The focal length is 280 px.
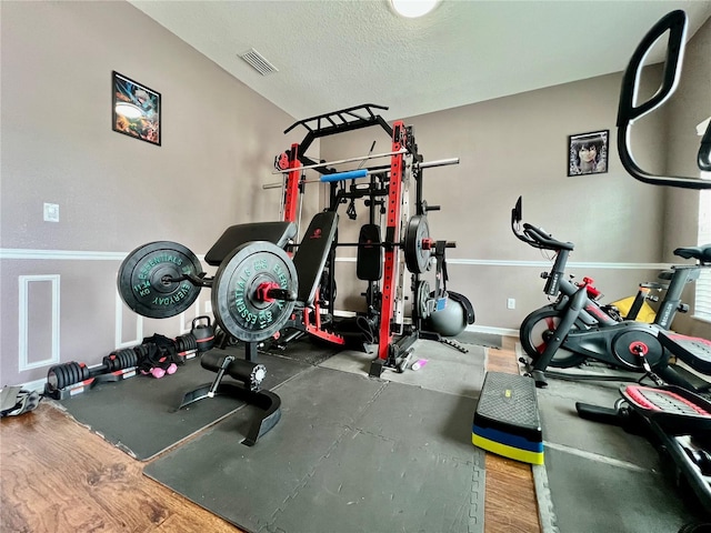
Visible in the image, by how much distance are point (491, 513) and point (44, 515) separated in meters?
1.58

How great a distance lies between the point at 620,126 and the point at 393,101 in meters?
3.50

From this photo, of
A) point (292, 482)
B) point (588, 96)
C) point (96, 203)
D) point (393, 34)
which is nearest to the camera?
point (292, 482)

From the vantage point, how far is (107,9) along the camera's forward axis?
2232mm

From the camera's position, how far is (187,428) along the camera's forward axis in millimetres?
1492

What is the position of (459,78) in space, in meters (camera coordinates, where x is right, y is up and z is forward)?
(1.19, 2.16, 3.21)

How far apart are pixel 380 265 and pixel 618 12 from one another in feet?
9.88

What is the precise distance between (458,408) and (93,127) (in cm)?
336

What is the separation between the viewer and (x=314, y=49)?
2.83 m

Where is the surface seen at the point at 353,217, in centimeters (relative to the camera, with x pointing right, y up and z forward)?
(-2, 65, 372)

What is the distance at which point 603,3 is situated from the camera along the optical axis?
230 cm

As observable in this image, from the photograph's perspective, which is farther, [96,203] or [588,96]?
[588,96]

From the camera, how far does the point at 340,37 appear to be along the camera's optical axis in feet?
8.73

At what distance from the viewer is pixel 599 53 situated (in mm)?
2826

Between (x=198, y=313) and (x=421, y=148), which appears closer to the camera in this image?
(x=198, y=313)

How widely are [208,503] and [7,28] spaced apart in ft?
9.93

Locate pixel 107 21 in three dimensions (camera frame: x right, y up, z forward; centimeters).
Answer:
(-198, 195, 224)

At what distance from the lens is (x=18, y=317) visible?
185 centimetres

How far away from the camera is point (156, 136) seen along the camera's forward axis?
8.44 ft

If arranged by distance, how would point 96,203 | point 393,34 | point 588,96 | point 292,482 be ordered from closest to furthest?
point 292,482 < point 96,203 < point 393,34 < point 588,96

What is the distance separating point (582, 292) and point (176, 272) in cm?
293

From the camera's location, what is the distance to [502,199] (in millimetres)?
3611

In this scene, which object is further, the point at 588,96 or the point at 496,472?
the point at 588,96
